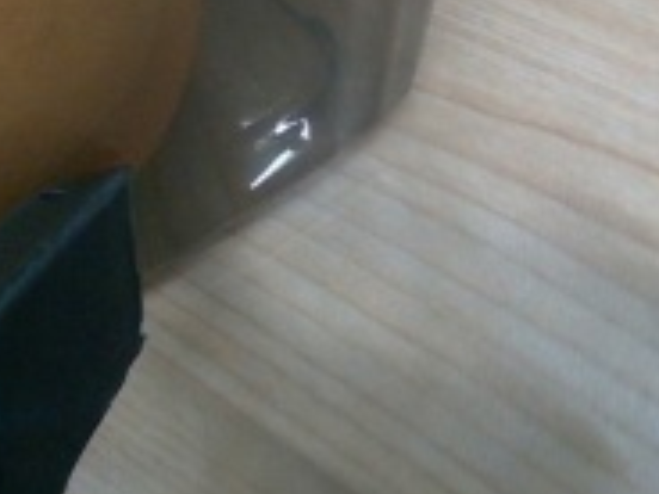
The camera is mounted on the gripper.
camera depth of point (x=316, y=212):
14cm.
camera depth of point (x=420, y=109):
15cm.
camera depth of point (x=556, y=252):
14cm.
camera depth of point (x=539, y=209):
14cm.
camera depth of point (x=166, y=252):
14cm.
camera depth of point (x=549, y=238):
14cm.
